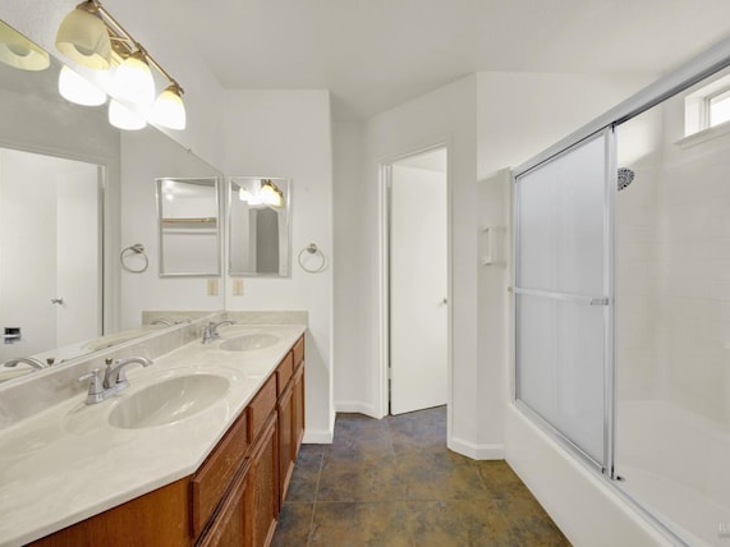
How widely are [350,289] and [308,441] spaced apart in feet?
3.91

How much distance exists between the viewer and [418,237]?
2698 millimetres

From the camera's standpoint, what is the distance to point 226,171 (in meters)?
2.10

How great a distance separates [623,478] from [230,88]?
120 inches

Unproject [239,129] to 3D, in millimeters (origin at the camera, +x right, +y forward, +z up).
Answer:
(-889, 2100, 1014)

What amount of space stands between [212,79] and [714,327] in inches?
132

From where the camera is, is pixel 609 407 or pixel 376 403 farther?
pixel 376 403

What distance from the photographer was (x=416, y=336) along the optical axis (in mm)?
2685

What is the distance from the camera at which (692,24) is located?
165cm

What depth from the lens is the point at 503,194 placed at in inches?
79.3

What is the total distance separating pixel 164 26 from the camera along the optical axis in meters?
1.47

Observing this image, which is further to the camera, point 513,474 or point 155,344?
point 513,474

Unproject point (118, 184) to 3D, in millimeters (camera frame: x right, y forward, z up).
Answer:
(-996, 1179, 357)

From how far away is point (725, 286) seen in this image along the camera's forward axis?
1.72 meters

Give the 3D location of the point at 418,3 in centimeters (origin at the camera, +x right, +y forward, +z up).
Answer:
(25, 147, 130)

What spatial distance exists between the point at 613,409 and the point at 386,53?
2.13 m

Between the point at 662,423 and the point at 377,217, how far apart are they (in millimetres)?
2221

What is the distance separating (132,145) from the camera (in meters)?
1.24

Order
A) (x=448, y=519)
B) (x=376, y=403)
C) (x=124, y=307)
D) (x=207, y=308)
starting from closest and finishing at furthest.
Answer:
(x=124, y=307) < (x=448, y=519) < (x=207, y=308) < (x=376, y=403)

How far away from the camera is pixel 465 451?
6.68 ft

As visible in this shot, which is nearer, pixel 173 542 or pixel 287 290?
pixel 173 542

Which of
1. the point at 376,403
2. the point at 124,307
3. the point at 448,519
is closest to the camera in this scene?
the point at 124,307

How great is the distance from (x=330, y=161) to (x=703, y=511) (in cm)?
278
